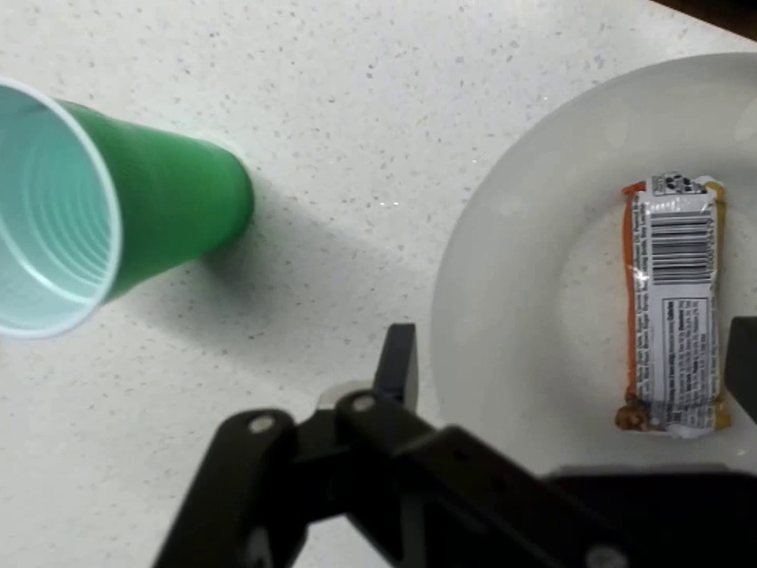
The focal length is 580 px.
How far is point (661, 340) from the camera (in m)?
0.27
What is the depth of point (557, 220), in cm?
27.5
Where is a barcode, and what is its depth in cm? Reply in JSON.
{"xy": [681, 229], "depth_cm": 25.8}
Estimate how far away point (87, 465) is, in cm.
36.6
